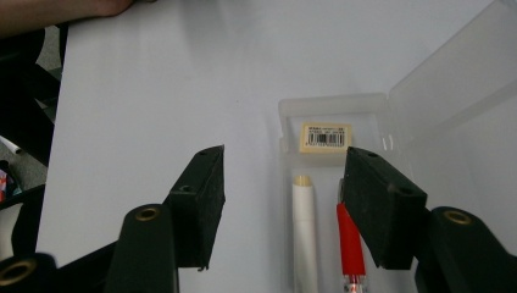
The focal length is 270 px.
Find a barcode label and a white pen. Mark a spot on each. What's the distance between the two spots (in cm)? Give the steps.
Barcode label: pixel (327, 134), depth ≈ 17.4 cm
White pen: pixel (303, 232), depth ≈ 15.7 cm
Offset across the image ≈ 6.1 cm
Depth offset = 17.4 − 15.7 = 1.7 cm
Straight-line distance = √(offset across the image² + depth offset²) = √(6.1² + 1.7²) = 6.3 cm
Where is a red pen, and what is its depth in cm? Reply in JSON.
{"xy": [349, 241], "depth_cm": 14.5}
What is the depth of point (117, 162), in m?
0.20
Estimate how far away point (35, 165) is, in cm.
105.8
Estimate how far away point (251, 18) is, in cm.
25.3
